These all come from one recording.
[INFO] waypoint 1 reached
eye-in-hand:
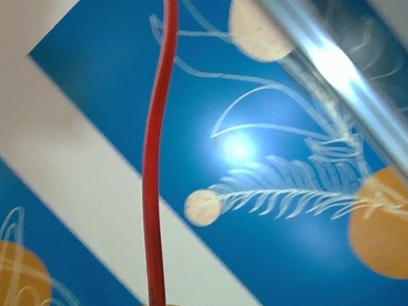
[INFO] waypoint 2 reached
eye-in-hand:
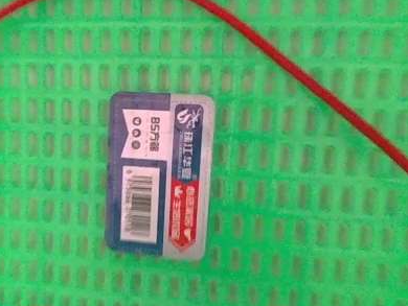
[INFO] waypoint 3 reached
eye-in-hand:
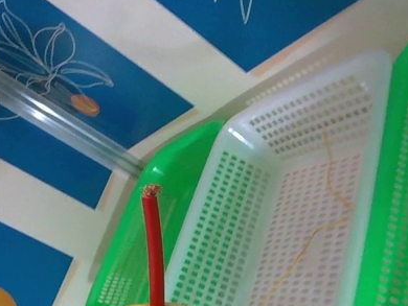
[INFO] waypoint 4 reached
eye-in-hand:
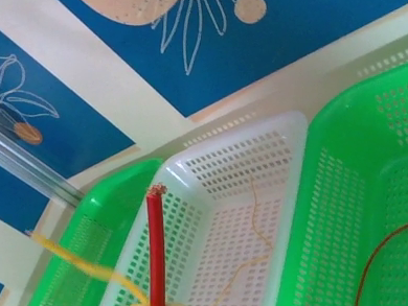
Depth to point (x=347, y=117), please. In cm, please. About 46.8 centimeters
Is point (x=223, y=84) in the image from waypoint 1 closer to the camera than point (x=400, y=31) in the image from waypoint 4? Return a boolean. False
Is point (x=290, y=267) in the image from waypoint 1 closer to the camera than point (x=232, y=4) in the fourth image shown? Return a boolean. False
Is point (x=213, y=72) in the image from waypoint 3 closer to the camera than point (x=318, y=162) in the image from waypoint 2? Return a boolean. False
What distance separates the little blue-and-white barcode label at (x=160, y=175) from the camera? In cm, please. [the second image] About 13.6 centimeters
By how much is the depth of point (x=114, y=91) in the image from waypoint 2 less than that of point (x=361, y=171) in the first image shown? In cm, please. 43.4 centimeters
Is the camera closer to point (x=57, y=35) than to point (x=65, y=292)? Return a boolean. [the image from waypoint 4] True
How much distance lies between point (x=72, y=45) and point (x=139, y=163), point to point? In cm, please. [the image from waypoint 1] About 17.7 centimeters
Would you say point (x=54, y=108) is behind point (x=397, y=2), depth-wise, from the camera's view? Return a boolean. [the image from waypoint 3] True
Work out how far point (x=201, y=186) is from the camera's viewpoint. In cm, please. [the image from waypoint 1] About 55.8 centimeters
